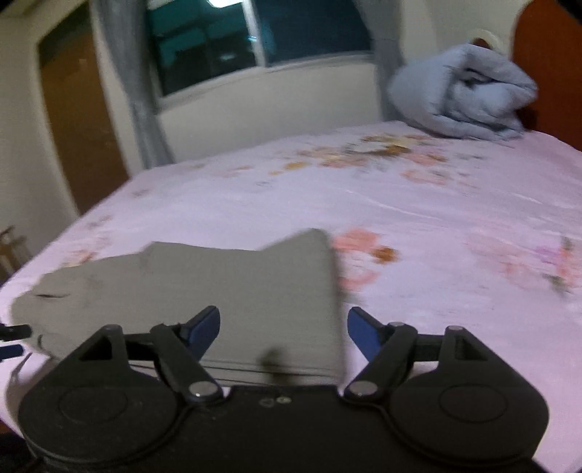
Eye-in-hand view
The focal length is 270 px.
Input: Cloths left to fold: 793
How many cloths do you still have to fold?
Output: I still have 793 cloths to fold.
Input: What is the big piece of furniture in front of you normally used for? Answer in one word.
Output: Sleeping
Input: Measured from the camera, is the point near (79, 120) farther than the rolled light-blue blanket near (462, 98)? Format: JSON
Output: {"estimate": true}
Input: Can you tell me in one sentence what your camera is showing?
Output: I see a bed with a pale floral cover, a grey-green cloth lying near its edge, and a bundled blue-grey blanket at the back, with my black gripper in front.
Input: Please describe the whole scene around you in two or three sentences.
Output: I'm facing a bed covered in pale fabric with orange-pink flowers, with a grey-green cloth spread near the closest edge and a bundled blue-grey blanket at the back right. Behind it is a light wall with a dark window between grey curtains. The two black fingers of my gripper are in the foreground.
